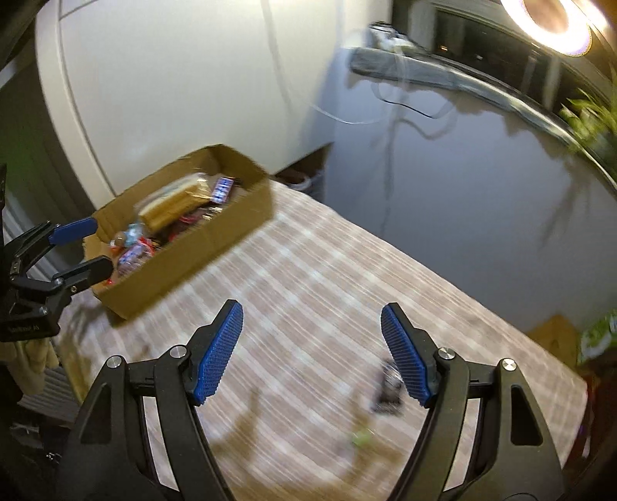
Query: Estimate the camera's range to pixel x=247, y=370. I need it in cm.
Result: Approx. 19.4 cm.
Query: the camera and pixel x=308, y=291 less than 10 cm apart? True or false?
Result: False.
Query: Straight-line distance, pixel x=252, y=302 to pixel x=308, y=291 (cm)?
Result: Approx. 6.1 cm.
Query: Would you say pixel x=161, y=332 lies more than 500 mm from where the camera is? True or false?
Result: False.
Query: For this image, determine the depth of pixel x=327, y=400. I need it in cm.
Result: Approx. 17.8 cm.
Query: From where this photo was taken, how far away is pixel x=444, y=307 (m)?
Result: Approx. 0.231 m.
